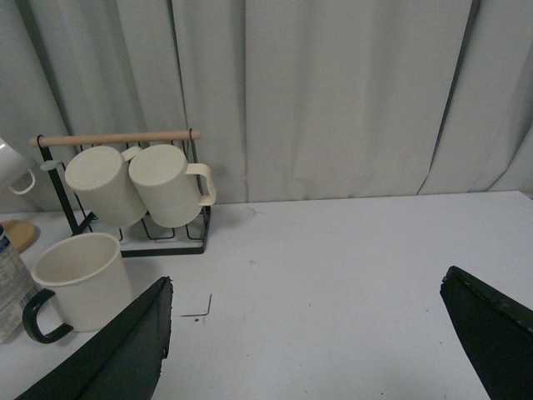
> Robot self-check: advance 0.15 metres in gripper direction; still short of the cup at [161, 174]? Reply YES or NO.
YES
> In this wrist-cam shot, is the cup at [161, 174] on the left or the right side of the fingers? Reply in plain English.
The lateral correction needed for the cup at [161, 174] is to the left.
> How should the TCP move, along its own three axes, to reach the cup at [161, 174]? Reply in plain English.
Measured from the fingertips in gripper coordinates, the cup at [161, 174] lies 0.144 metres left, 0.110 metres down and 0.311 metres forward.
